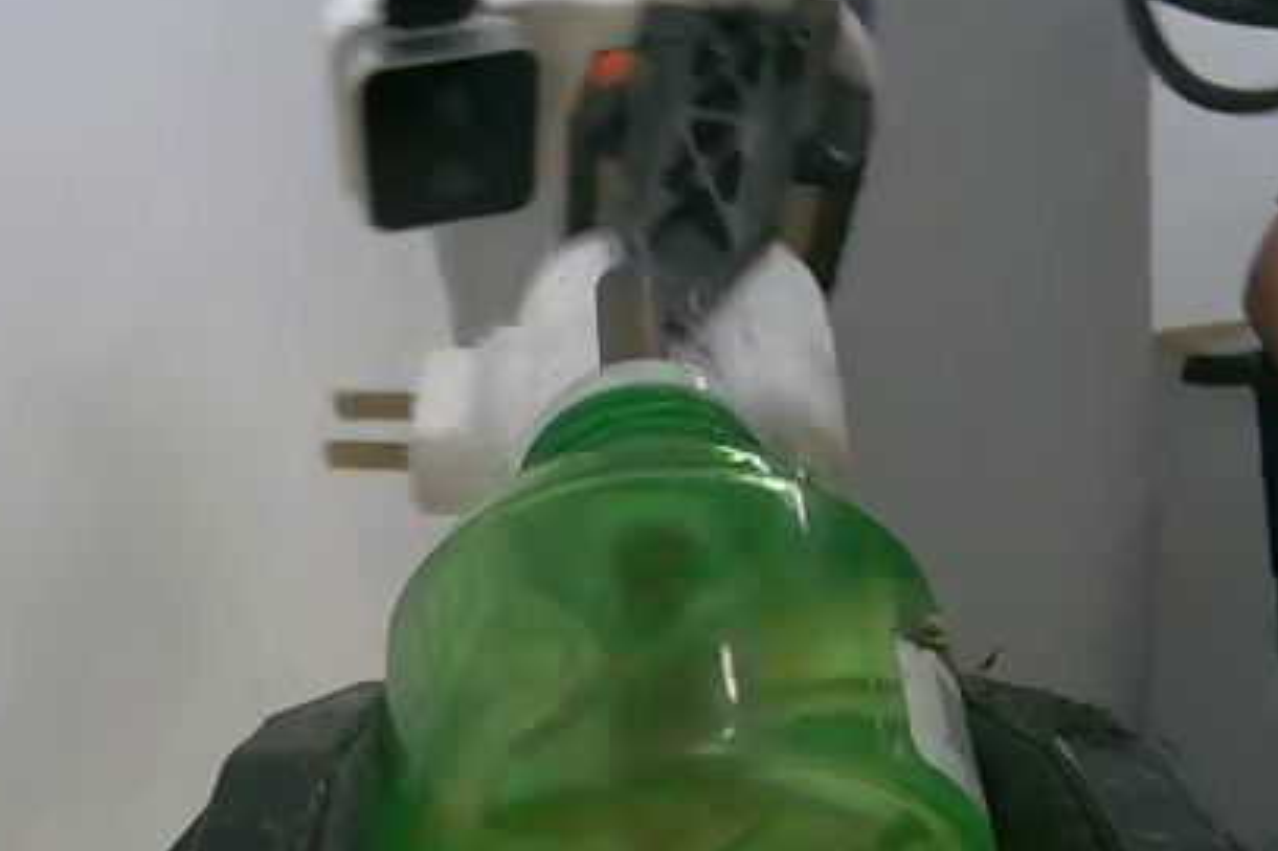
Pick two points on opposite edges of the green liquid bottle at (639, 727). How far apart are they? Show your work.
Physical size ≈ 3.6 cm
Opposite edges: (398, 785), (936, 656)
Apparent size = sqrt((936 - 398)^2 + (785 - 656)^2) = 553 px
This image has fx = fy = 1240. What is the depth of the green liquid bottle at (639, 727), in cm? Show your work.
Distance from the camera = focal length * physical size / apparent size = 1240 * 3.6 / 553 = 8.1 cm
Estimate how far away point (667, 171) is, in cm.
17.4
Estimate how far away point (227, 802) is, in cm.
7.7
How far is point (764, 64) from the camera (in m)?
0.19
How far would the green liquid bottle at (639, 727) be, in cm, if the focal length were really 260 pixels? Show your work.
Distance from the camera = focal length * physical size / apparent size = 260 * 3.6 / 553 = 1.7 cm
